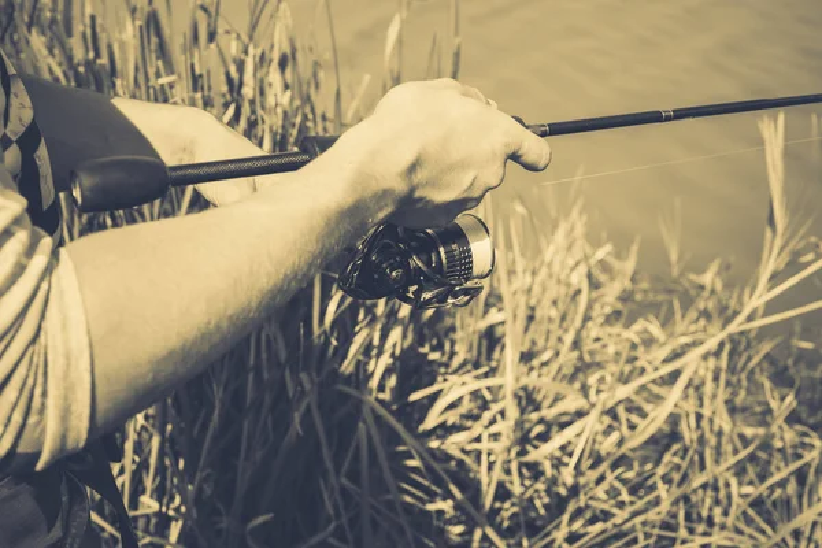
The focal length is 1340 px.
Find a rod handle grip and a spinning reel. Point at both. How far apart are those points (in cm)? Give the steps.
Rod handle grip: at (118, 182), depth ≈ 87.8 cm
Spinning reel: at (422, 265), depth ≈ 107.0 cm
Offset in the image plane ≈ 20.7 cm
Depth offset = 107.0 − 87.8 = 19.2 cm
Total distance = √(offset in the image plane² + depth offset²) = √(20.7² + 19.2²) = 28.2 cm
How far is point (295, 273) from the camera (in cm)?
83.7
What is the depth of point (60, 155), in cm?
107.2
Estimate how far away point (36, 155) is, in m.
0.903
